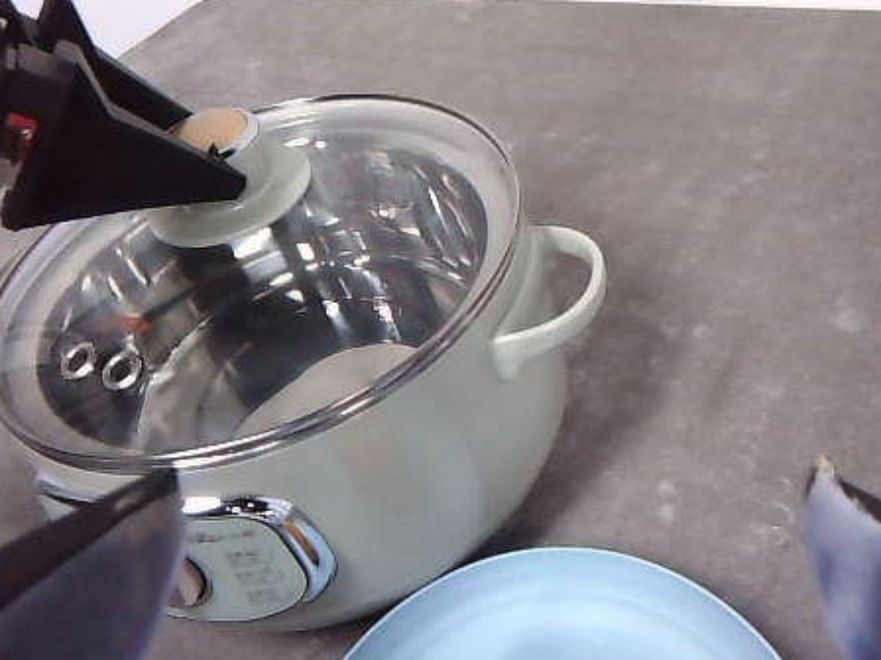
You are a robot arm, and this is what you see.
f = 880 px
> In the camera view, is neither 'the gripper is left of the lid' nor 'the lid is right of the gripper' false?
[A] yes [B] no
B
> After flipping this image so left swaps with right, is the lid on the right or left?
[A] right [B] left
A
